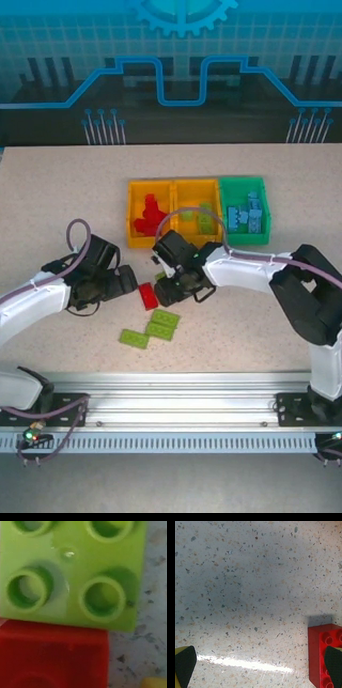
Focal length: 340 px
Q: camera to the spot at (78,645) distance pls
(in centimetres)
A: 6.8 centimetres.
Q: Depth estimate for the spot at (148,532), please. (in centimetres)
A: 8.8 centimetres.
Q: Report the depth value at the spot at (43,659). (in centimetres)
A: 6.9 centimetres.
